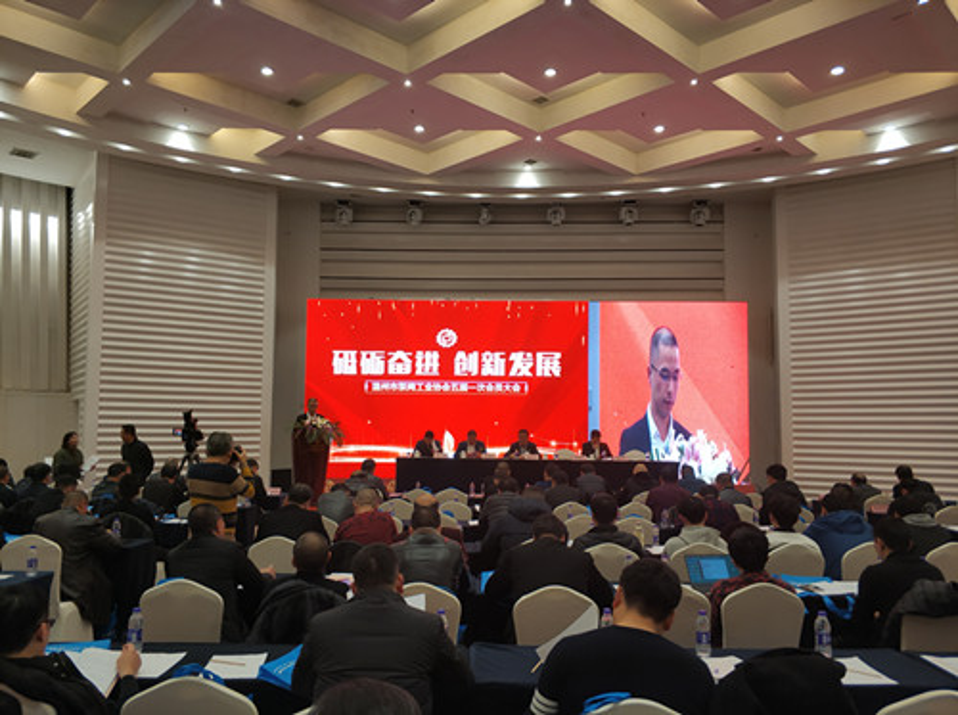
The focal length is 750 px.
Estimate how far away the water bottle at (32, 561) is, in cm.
517.1
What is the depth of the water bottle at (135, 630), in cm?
319.9
